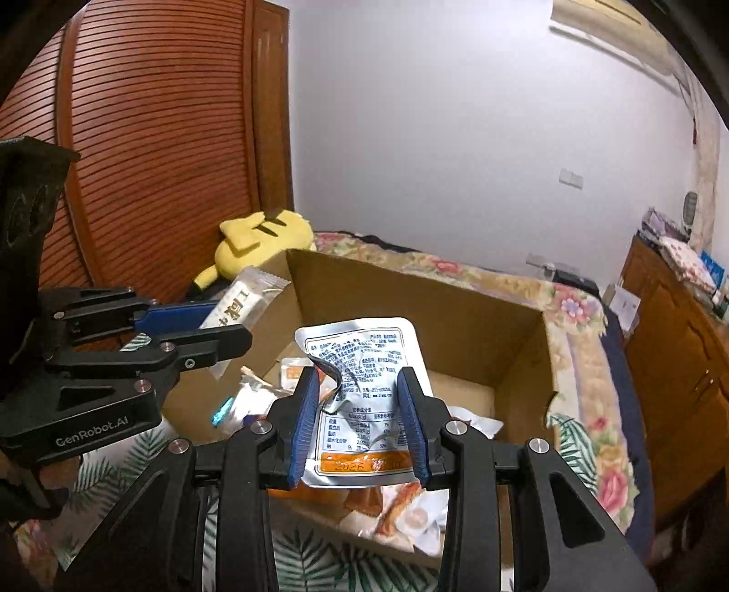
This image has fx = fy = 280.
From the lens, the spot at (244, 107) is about 31 inches away.
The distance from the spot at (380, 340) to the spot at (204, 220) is 37 inches.
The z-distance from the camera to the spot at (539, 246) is 61 inches.
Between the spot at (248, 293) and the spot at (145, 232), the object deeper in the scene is the spot at (145, 232).
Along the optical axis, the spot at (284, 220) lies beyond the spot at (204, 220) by 7 inches.
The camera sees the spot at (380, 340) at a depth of 5 inches.
